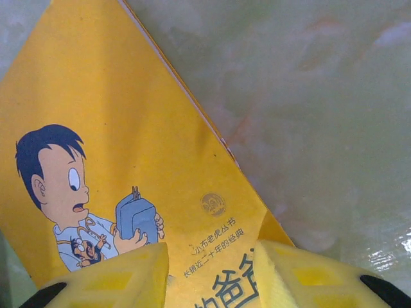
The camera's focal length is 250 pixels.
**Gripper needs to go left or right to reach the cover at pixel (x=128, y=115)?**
left

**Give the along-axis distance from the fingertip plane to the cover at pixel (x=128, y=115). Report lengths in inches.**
1.5 inches

